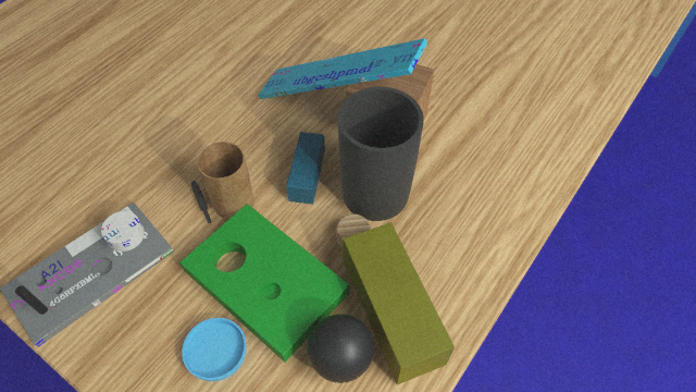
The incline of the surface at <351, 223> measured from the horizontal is 0 deg.
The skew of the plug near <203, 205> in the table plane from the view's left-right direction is 64 deg.
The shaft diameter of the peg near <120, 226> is 3.5 cm.
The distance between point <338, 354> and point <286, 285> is 9.2 cm.
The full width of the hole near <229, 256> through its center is 3.1 cm.
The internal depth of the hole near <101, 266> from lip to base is 0.5 cm.
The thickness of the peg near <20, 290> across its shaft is 0.8 cm.
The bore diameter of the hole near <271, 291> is 1.7 cm.
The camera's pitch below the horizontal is 56 deg.
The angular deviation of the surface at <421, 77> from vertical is 89 deg.
